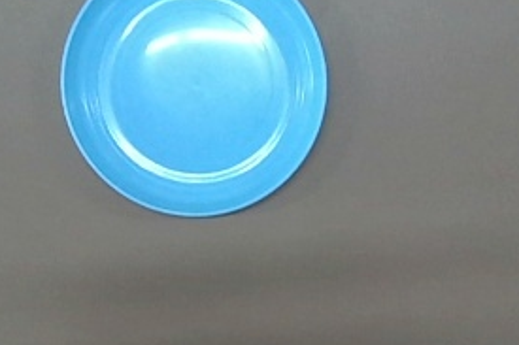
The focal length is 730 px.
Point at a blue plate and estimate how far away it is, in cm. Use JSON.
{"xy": [195, 68], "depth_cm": 55.8}
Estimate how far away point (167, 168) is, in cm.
56.6
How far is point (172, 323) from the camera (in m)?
0.59
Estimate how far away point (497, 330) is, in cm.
59.2
